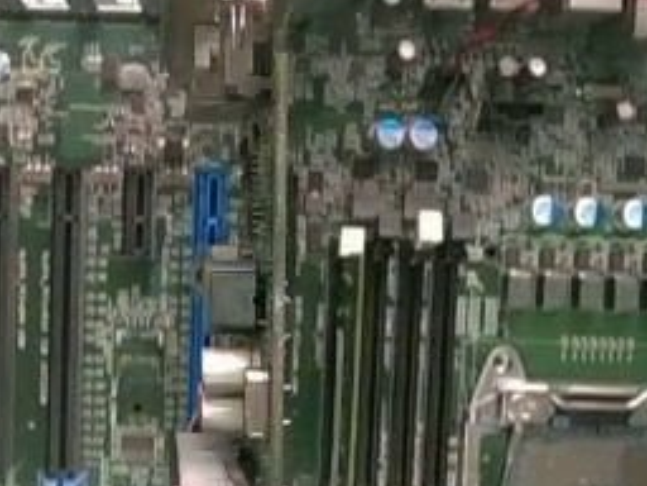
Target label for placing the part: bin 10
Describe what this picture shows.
It is a slightly blurry close-up of green circuit boards with dark slots, a blue slot, small round components with blue and silver tops, and a metal bracket at the lower right.
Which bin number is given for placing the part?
The part should go in bin 10.
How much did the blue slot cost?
The photo can't tell that.
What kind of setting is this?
It is a close view of computer circuit boards, with no wider surroundings visible.
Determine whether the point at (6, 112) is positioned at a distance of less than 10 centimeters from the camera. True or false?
False.
